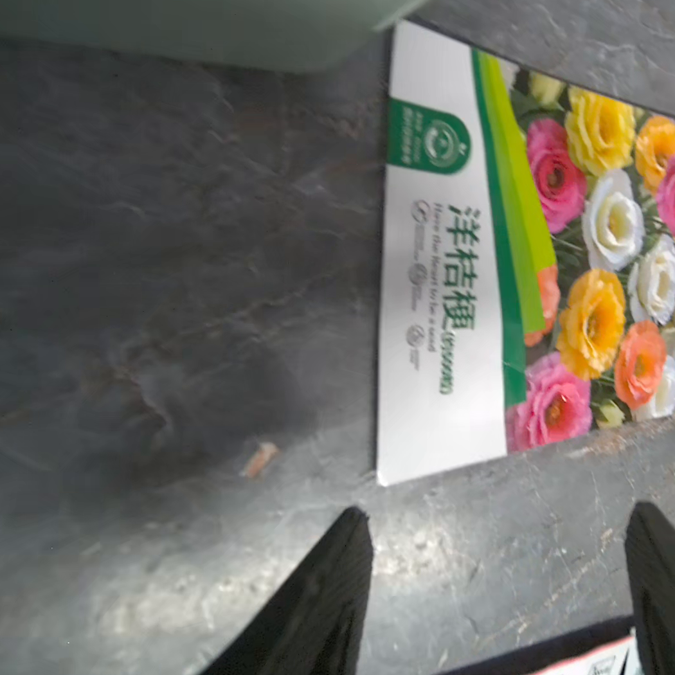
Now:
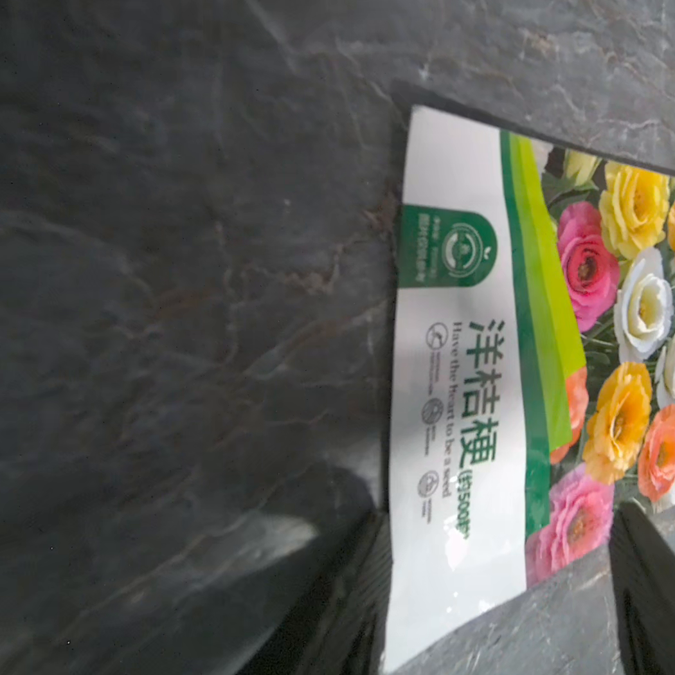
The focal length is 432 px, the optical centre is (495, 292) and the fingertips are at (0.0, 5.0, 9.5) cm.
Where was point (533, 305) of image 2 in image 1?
[506, 201]
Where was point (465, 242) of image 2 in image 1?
[443, 137]
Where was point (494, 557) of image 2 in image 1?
[477, 418]
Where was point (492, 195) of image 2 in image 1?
[465, 101]
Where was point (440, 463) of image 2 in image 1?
[425, 321]
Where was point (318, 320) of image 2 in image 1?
[346, 157]
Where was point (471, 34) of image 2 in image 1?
out of view
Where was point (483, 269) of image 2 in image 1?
[459, 162]
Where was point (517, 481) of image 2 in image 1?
[495, 353]
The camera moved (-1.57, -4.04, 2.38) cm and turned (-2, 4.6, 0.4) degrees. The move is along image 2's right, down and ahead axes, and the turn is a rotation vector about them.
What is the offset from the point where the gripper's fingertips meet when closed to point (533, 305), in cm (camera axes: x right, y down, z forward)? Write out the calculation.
Match in image 1: (506, 201)
Lens distortion: small
With the camera's turn undone = (506, 201) rotated by (2, -4.6, -0.4) degrees = (471, 185)
Shift in y = 185 - 305 = -120 px
Pixels from centre = 185 - 292 = -107 px
Depth = (focal length * move down - pixels from centre * move ahead) / shift = (432 * (-4.04) - (-107) * 2.38) / (-120) = (-1745.28 - (-254.66)) / (-120) = -1490.62 / (-120) = 12.4 cm
Right of the camera = (x - centre x) * depth / focal length = (533 - 495) * 12.4 / 432 = 1.1 cm
Down from the camera = (y - centre y) * depth / focal length = (305 - 292) * 12.4 / 432 = 0.4 cm
Offset = (right, down, depth) - fingertips = (1.1, 0.4, 12.4) - (0.0, 5.0, 9.5) = (1.1, -4.6, 2.9) cm
Would the fingertips close on that exact spot? no
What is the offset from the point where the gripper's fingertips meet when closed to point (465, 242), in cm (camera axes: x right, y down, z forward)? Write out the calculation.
Match in image 1: (443, 137)
Lens distortion: small
With the camera's turn undone = (443, 137) rotated by (2, -4.6, -0.4) degrees = (405, 118)
Shift in y = 118 - 242 = -124 px
Pixels from centre = 118 - 292 = -174 px
Depth = (focal length * move down - pixels from centre * move ahead) / shift = (432 * (-4.04) - (-174) * 2.38) / (-124) = (-1745.28 - (-414.12)) / (-124) = -1331.16 / (-124) = 10.7 cm
Right of the camera = (x - centre x) * depth / focal length = (465 - 495) * 10.7 / 432 = -0.7 cm
Down from the camera = (y - centre y) * depth / focal length = (242 - 292) * 10.7 / 432 = -1.2 cm
Offset = (right, down, depth) - fingertips = (-0.7, -1.2, 10.7) - (0.0, 5.0, 9.5) = (-0.7, -6.2, 1.2) cm
Would the fingertips close on that exact spot? no
